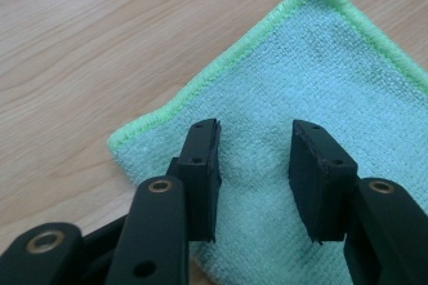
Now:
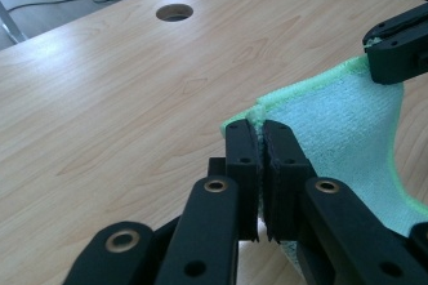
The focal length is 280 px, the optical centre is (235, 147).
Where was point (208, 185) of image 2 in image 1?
on the gripper
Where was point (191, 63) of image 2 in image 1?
out of view
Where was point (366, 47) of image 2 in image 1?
moved
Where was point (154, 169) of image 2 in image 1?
[140, 105]
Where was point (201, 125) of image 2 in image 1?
[226, 33]
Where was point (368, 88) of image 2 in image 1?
moved
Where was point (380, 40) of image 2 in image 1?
moved
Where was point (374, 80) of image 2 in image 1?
moved
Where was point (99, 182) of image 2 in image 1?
[45, 120]
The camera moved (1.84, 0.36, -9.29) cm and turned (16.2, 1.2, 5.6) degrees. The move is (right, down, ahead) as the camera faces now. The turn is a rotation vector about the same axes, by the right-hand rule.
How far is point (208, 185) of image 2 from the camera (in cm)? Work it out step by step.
Same point in image 1: it moves with the camera, so can't triangulate
Depth ≈ 7.4 cm
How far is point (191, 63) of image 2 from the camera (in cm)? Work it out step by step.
Same point in image 1: out of view, so can't triangulate
Depth ≈ 29.6 cm
